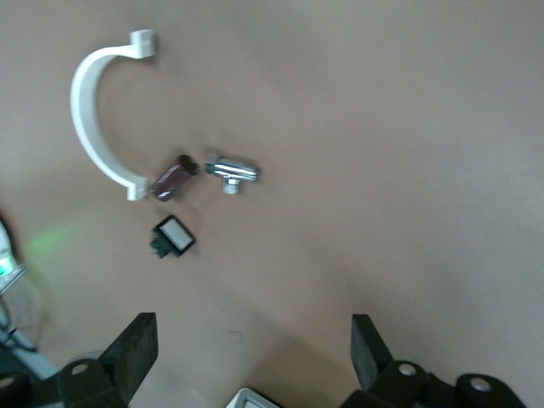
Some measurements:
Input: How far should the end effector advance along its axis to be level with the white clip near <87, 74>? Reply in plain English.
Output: Counting only the direction the gripper points, the white clip near <87, 74> is ahead of the jaw tips by 22.6 cm.
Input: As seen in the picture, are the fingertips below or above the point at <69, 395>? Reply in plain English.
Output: In the picture, the fingertips are above the point at <69, 395>.
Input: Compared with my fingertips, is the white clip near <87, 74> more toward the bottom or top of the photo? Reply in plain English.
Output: The white clip near <87, 74> is nearer the top of the photo than the fingertips.
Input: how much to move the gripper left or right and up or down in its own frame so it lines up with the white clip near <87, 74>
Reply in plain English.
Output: The in-plane displacement from the gripper axis to the white clip near <87, 74> amounts to 20.3 cm left and 19.5 cm up.
